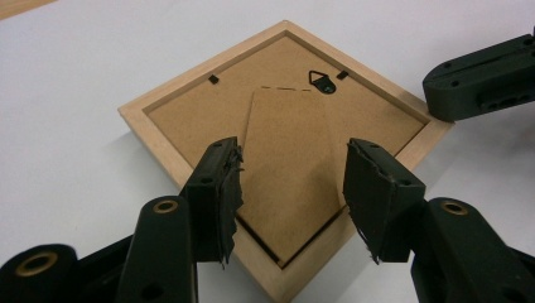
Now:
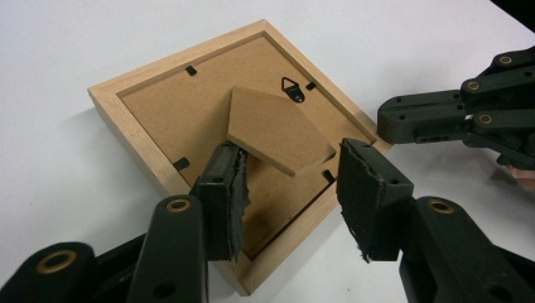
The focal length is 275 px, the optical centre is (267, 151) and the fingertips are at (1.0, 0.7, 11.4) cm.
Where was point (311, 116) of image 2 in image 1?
[344, 106]
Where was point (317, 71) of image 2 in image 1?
[347, 58]
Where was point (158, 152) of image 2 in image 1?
[180, 159]
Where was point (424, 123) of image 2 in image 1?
[488, 84]
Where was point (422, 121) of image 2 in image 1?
[484, 83]
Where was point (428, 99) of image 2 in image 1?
[488, 54]
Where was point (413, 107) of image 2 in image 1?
[468, 69]
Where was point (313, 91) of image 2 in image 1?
[346, 80]
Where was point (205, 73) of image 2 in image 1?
[227, 80]
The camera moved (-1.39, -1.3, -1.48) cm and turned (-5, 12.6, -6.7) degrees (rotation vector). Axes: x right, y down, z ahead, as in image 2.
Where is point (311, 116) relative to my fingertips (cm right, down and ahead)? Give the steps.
Match in image 1: (344, 106)
Lens distortion: small
Without the rotation = (344, 106) rotated by (5, -12.6, 6.7) degrees = (288, 89)
Shift in y = 89 − 116 = -27 px
Pixels from centre = 89 − 151 = -62 px
Depth = (focal length × move down − pixels from centre × move ahead) / shift = (275 × (-1.3) − (-62) × (-1.48)) / (-27) = (-357.5 − 91.76) / (-27) = -449.26 / (-27) = 16.6 cm
Right of the camera = (x − centre x) × depth / focal length = (311 − 267) × 16.6 / 275 = 2.7 cm
Down from the camera = (y − centre y) × depth / focal length = (116 − 151) × 16.6 / 275 = -2.1 cm
From the fingertips = (right, down, depth) − fingertips = (2.7, -2.1, 16.6) − (1.0, 0.7, 11.4) = (1.7, -2.8, 5.2) cm
Would closing now pinch that exact spot? no
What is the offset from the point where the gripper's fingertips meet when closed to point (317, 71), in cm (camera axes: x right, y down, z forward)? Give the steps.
Match in image 1: (347, 58)
Lens distortion: small
Without the rotation = (347, 58) rotated by (5, -12.6, 6.7) degrees = (297, 42)
Shift in y = 42 − 71 = -29 px
Pixels from centre = 42 − 151 = -109 px
Depth = (focal length × move down − pixels from centre × move ahead) / shift = (275 × (-1.3) − (-109) × (-1.48)) / (-29) = (-357.5 − 161.32) / (-29) = -518.82 / (-29) = 17.9 cm
Right of the camera = (x − centre x) × depth / focal length = (317 − 267) × 17.9 / 275 = 3.3 cm
Down from the camera = (y − centre y) × depth / focal length = (71 − 151) × 17.9 / 275 = -5.2 cm
From the fingertips = (right, down, depth) − fingertips = (3.3, -5.2, 17.9) − (1.0, 0.7, 11.4) = (2.3, -5.9, 6.5) cm
Would closing now pinch that exact spot? no
